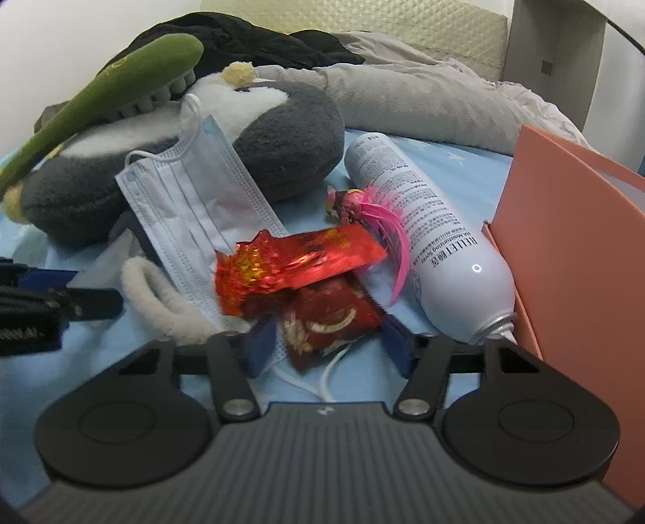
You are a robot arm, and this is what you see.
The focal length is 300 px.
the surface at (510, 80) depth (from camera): 137 centimeters
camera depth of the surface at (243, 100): 20 centimeters
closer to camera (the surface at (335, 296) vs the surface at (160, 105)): the surface at (335, 296)
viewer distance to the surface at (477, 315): 14 centimeters
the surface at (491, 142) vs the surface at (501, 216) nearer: the surface at (501, 216)
